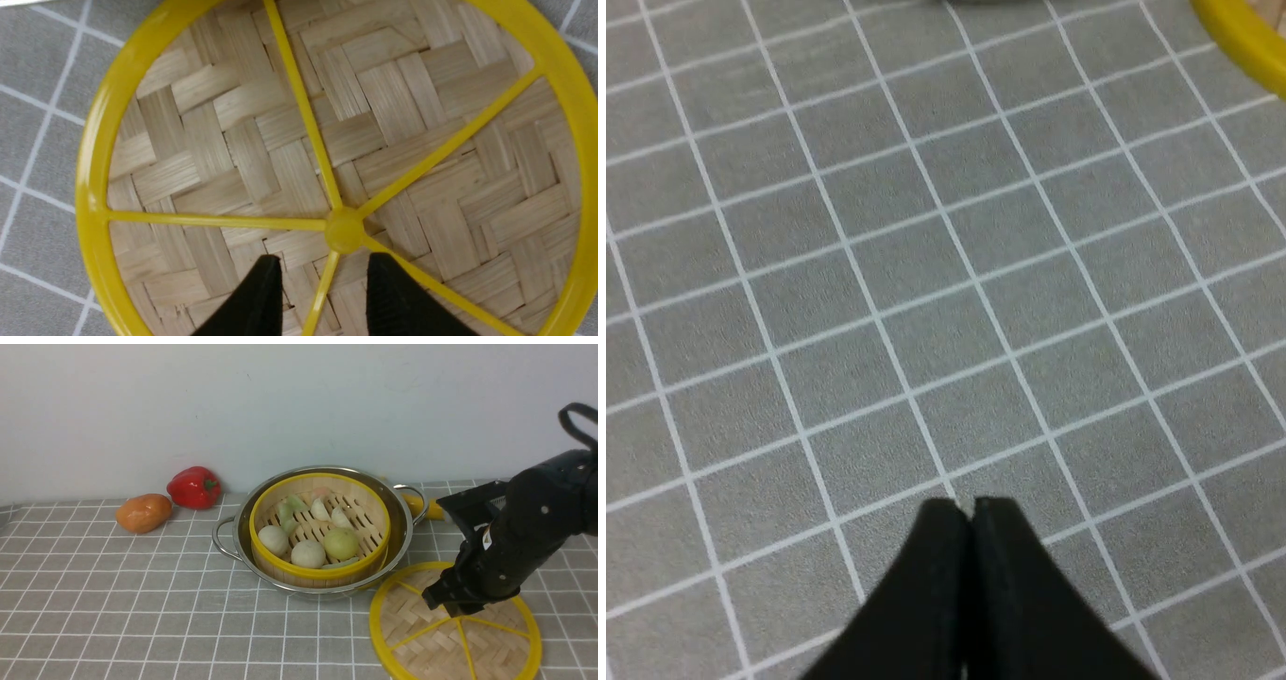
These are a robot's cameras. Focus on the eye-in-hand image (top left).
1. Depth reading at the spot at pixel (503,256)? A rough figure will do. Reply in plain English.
The spot at pixel (503,256) appears at a camera distance of 168 mm.
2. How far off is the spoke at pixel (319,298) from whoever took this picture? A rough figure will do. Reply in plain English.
The distance between the lens and the spoke at pixel (319,298) is 162 mm.
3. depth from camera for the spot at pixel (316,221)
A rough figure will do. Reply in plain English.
The z-distance from the camera to the spot at pixel (316,221) is 157 mm.
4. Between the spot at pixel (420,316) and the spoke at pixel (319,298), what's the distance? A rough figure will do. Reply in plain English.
Going straight from the spot at pixel (420,316) to the spoke at pixel (319,298) covers 84 mm.
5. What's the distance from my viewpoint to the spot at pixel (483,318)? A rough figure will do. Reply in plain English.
The spot at pixel (483,318) sits 170 mm from the camera.
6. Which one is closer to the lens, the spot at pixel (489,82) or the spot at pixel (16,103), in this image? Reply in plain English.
In this photo, of the spot at pixel (489,82) and the spot at pixel (16,103), the one closer to the camera is the spot at pixel (489,82).
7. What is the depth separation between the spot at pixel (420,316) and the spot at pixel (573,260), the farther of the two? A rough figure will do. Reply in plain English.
The distance from the camera to the spot at pixel (573,260) minus the distance to the spot at pixel (420,316) comes out to 90 mm.
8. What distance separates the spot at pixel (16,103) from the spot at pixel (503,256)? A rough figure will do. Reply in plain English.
A straight line from the spot at pixel (16,103) to the spot at pixel (503,256) would be 221 mm long.
